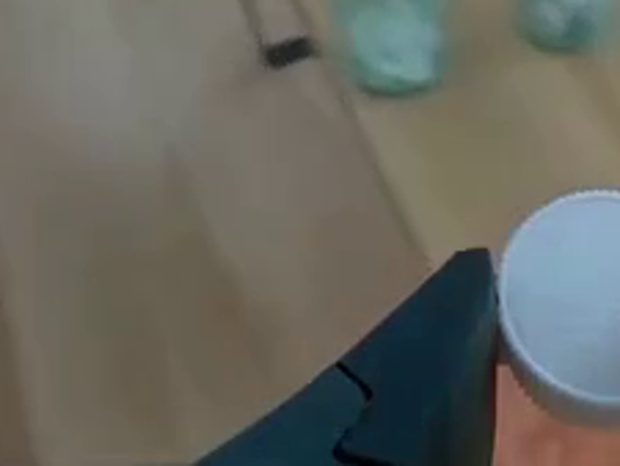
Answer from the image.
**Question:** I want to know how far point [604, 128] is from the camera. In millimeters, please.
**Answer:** 182 mm

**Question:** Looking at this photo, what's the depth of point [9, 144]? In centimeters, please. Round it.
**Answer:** 39 cm

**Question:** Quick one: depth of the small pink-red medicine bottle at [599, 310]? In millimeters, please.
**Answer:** 98 mm

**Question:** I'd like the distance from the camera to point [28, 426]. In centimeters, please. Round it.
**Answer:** 33 cm

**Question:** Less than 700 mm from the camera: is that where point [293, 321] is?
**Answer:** yes

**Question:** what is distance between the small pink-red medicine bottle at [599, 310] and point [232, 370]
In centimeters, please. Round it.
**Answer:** 24 cm

